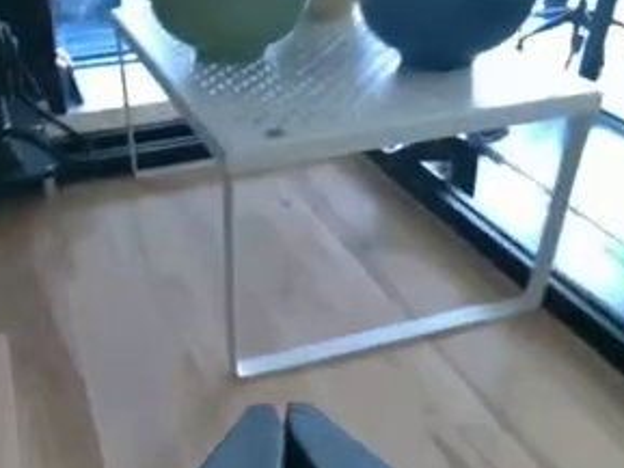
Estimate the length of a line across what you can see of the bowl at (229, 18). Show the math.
True size ≈ 8.8 cm
Opposite edges: (159, 20), (299, 19)
Apparent size = √((299 − 159)² + (20 − 19)²) = 140 px
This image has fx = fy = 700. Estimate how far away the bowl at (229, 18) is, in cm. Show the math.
Distance = focal length × true size ÷ apparent size = 700 × 8.8 ÷ 140 = 44.0 cm
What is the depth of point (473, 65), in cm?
44.1
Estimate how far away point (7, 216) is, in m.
0.625
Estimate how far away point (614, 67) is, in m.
3.395
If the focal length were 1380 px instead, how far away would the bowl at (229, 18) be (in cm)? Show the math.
Distance = focal length × true size ÷ apparent size = 1380 × 8.8 ÷ 140 = 86.7 cm
